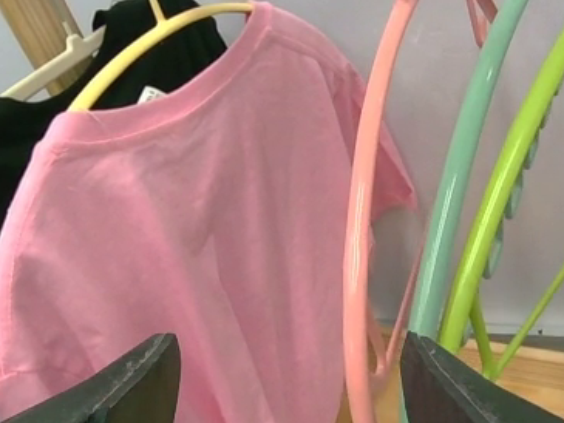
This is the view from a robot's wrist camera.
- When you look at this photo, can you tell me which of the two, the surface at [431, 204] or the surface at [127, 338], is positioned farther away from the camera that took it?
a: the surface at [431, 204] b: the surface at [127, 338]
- a
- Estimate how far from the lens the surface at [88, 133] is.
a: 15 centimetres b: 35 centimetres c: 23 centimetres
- b
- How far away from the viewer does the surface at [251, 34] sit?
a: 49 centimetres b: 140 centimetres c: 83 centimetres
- a
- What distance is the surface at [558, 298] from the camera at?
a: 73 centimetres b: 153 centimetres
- a
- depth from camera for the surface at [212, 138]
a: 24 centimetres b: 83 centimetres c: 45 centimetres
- c
